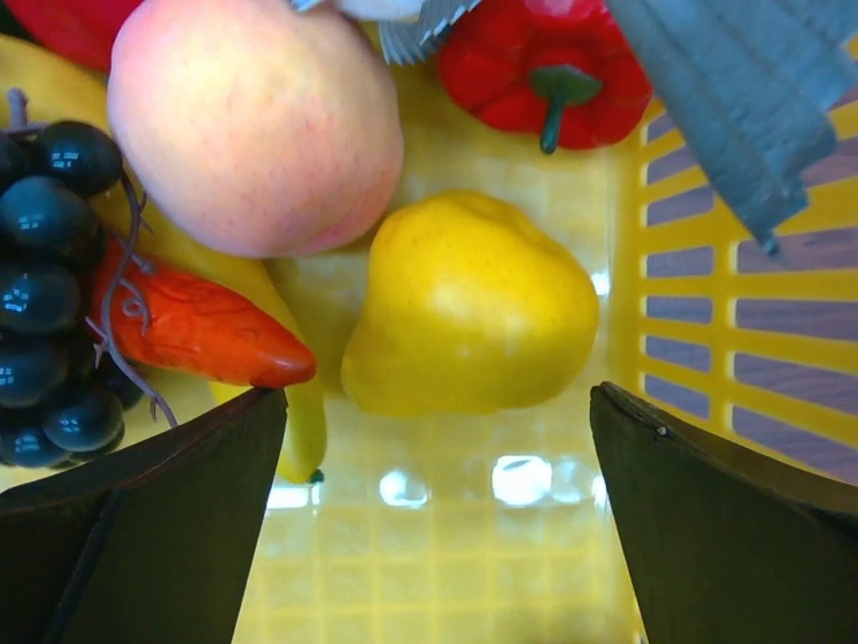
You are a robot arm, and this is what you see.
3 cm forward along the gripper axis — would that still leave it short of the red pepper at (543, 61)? yes
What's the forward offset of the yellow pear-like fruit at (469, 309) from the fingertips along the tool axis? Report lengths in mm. about 15 mm
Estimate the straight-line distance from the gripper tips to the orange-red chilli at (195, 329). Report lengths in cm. about 6.5 cm
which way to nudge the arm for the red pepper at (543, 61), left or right right
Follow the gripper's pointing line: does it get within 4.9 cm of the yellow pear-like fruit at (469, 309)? yes
